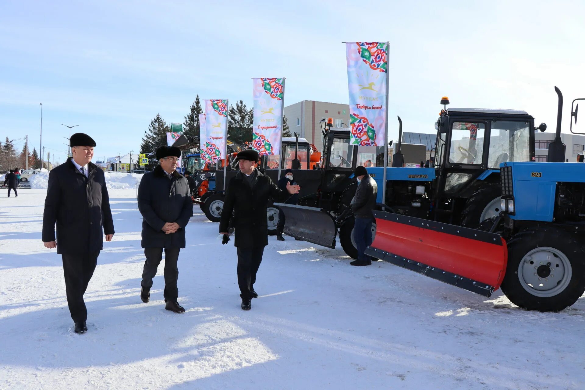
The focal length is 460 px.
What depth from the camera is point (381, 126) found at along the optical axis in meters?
9.43

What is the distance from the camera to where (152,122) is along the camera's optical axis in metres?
76.0

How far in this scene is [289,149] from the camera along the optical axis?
1484 cm

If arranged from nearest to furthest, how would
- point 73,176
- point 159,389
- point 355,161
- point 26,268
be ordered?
point 159,389
point 73,176
point 26,268
point 355,161

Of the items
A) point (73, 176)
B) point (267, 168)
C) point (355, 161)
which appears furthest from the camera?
point (267, 168)

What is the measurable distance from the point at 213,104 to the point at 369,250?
1174 centimetres

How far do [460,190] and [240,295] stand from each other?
4.81 m

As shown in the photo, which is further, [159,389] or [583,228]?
[583,228]

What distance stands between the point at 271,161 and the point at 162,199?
9.95 meters

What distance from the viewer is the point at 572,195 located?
5.56 m

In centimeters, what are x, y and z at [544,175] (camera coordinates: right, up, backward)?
(300, 24, -541)

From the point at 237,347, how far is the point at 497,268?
3.00 m

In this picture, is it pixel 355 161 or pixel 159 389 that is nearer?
pixel 159 389

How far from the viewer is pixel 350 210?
8.26 metres

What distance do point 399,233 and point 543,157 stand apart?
2.94m

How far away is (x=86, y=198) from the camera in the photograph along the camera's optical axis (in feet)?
13.8

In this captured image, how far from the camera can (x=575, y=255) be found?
16.4 ft

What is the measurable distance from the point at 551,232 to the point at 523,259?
432 millimetres

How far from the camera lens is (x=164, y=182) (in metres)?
4.87

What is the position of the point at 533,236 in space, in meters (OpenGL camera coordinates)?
(2.70, -0.47, -5.10)

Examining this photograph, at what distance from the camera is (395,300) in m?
5.47

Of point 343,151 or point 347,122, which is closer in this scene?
point 343,151

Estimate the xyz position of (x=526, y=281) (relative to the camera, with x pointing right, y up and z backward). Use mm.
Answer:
(2629, -974, -5117)
